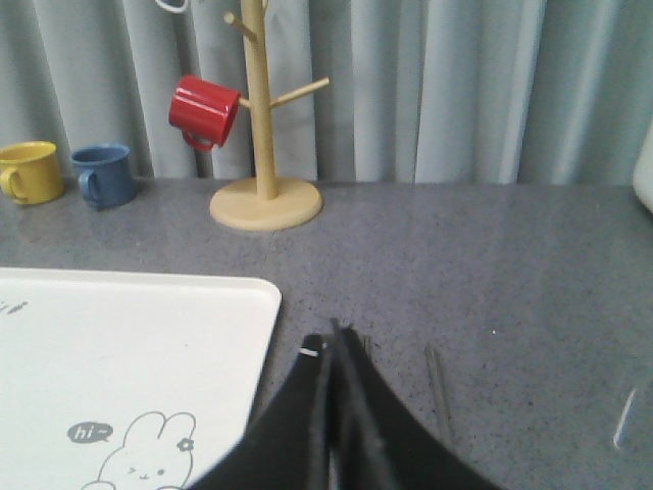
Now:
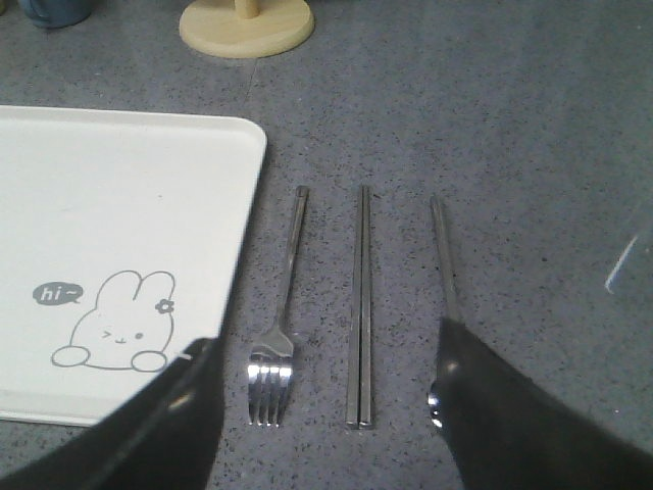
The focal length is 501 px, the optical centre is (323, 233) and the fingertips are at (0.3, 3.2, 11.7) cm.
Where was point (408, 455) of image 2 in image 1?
out of view
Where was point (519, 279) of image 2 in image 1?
[509, 421]
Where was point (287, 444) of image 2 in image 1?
out of view
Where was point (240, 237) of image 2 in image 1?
[255, 381]
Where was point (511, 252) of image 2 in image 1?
[500, 396]
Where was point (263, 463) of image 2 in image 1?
out of view
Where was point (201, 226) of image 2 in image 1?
[221, 371]
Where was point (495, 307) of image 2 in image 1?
[487, 447]
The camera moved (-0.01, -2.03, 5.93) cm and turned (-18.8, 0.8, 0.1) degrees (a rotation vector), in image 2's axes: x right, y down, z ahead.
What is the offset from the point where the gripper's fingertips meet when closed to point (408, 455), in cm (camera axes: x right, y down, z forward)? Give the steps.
Same point in image 1: out of view, so can't triangulate
Depth by eye ≈ 26.2 cm
Right of the camera = (x - centre x) × depth / focal length = (408 - 323) × 26.2 / 501 = 4.4 cm
Down from the camera = (y - centre y) × depth / focal length = (455 - 233) × 26.2 / 501 = 11.6 cm
From the fingertips = (right, down, depth) - fingertips = (4.4, 11.6, 26.2) - (0.3, 3.2, 11.7) = (4.1, 8.4, 14.5) cm
Between the fingers? no
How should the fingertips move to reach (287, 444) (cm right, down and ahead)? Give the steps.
Same point in image 1: out of view, so can't triangulate
Depth by eye ≈ 26.6 cm
Right of the camera = (x - centre x) × depth / focal length = (287 - 323) × 26.6 / 501 = -1.9 cm
Down from the camera = (y - centre y) × depth / focal length = (444 - 233) × 26.6 / 501 = 11.2 cm
From the fingertips = (right, down, depth) - fingertips = (-1.9, 11.2, 26.6) - (0.3, 3.2, 11.7) = (-2.2, 8.0, 14.9) cm
Between the fingers? no
